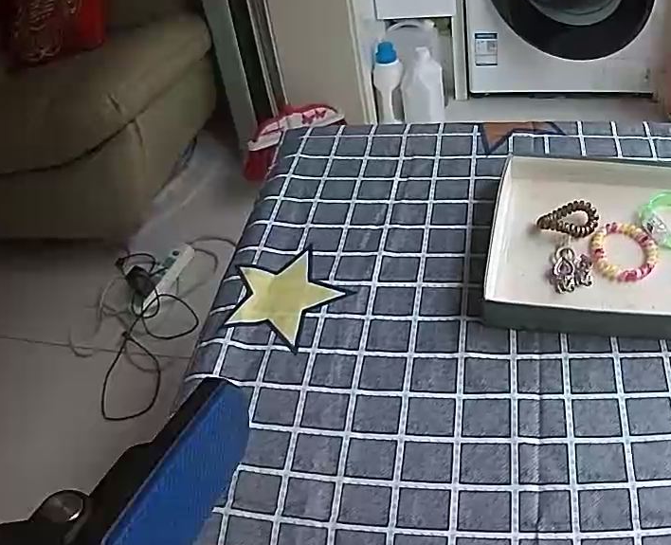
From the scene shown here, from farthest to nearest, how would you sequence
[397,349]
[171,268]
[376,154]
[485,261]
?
[171,268], [376,154], [485,261], [397,349]

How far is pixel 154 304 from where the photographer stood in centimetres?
138.0

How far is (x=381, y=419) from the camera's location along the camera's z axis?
451mm

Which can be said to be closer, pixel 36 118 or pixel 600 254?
pixel 600 254

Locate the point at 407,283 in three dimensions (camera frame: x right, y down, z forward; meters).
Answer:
(0.066, 0.011, 0.539)

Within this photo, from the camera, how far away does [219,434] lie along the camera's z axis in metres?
0.108

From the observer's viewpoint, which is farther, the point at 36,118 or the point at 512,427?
the point at 36,118

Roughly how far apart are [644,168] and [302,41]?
99.7cm

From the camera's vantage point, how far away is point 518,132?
2.177ft

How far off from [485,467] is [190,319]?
3.373 feet

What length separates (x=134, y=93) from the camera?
1176 millimetres

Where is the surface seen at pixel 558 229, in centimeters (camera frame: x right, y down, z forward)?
(21.2, -4.0, 52.8)

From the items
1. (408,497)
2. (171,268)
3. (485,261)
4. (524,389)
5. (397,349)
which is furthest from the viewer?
(171,268)

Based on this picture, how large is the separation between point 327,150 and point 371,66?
3.053 feet

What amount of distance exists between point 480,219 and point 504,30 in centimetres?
116.4

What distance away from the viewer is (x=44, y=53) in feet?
4.889

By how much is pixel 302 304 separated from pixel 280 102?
3.269 ft

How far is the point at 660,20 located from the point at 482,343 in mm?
1397

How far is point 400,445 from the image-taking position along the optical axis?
43.1 cm

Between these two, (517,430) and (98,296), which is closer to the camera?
(517,430)

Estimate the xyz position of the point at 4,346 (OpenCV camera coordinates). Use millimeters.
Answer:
(-909, 213, 1393)

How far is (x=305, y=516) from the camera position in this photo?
407mm

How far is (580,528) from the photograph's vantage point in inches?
13.79
